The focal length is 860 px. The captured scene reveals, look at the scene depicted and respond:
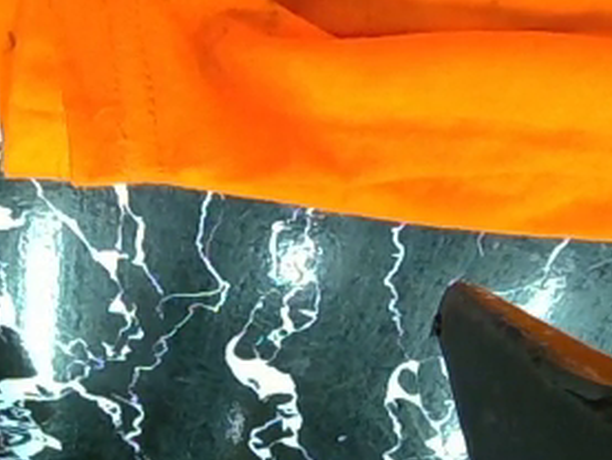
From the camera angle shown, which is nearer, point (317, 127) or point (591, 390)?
point (591, 390)

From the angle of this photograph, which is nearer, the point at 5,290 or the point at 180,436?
the point at 5,290

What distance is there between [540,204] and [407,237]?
0.038m

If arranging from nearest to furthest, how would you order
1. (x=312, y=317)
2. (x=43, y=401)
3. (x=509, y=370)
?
(x=509, y=370)
(x=312, y=317)
(x=43, y=401)

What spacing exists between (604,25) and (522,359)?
0.348 ft

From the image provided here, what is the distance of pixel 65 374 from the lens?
0.286 meters

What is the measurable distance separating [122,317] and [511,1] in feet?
0.490

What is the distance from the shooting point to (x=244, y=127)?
0.583 feet

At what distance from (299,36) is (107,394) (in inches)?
6.38

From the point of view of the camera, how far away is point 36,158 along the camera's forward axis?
8.08 inches

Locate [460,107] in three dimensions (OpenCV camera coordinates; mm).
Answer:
(34, -27, 195)

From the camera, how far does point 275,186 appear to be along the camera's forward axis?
0.188 m

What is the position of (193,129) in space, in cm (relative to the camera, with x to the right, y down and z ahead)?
(-2.3, -2.1, 17.4)

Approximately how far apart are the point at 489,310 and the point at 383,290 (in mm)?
128

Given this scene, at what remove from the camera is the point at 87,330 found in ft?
0.891

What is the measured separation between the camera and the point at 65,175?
20.8 centimetres

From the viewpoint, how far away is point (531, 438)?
11.8 centimetres

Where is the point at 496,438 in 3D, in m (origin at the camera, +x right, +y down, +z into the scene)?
(0.027, 0.030, 0.130)

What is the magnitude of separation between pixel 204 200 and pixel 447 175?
0.219 feet

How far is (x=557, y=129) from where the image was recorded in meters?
0.203

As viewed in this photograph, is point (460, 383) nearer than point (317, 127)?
Yes

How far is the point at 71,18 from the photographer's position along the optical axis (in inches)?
6.79

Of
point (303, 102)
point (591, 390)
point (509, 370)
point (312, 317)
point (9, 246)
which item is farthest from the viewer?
point (312, 317)
